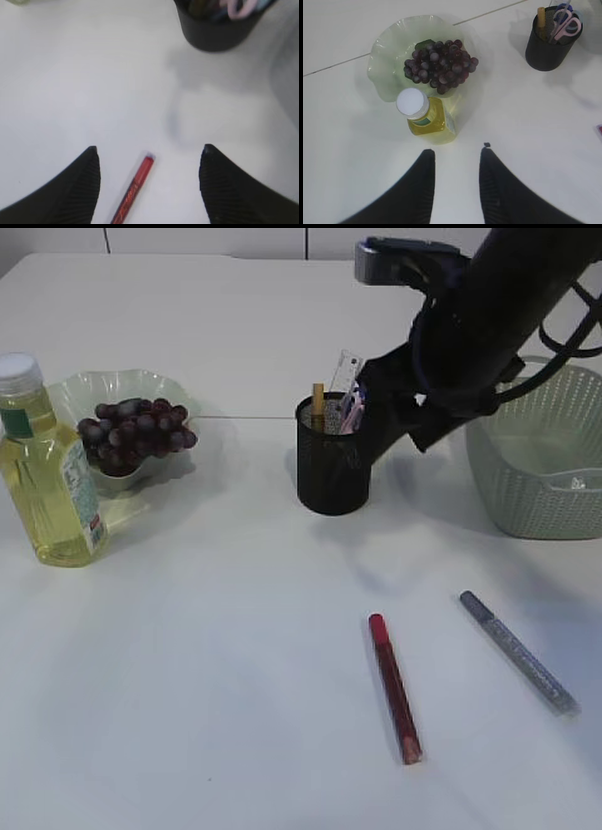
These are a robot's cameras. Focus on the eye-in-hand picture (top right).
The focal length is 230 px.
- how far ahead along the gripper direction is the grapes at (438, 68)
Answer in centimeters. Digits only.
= 36.1
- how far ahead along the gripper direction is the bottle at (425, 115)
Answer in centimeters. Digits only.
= 19.0
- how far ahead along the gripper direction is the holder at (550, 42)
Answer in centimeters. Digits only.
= 35.2
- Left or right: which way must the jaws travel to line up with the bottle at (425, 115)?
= left
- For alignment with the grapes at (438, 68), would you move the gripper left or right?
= left
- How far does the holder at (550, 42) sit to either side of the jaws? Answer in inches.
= right 7.1
